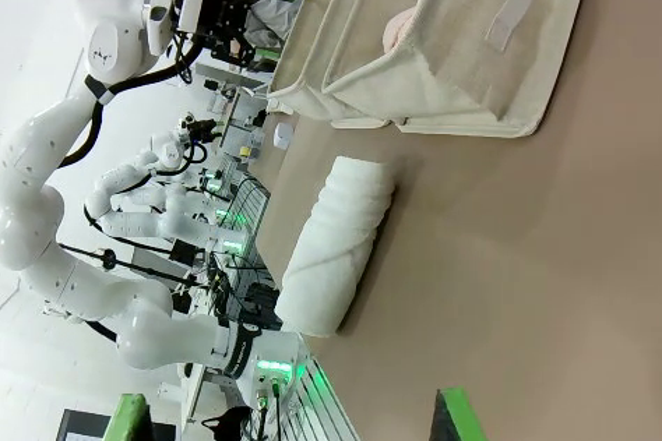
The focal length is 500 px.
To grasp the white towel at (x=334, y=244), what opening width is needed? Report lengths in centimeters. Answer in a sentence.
The real width of the white towel at (x=334, y=244) is roughly 8.3 cm.

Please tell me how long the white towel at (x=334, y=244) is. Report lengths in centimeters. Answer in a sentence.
The real-world length of the white towel at (x=334, y=244) comes to approximately 21.1 cm.

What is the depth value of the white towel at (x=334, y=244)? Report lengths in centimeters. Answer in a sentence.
The estimated depth of the white towel at (x=334, y=244) from the camera is 56.3 cm.

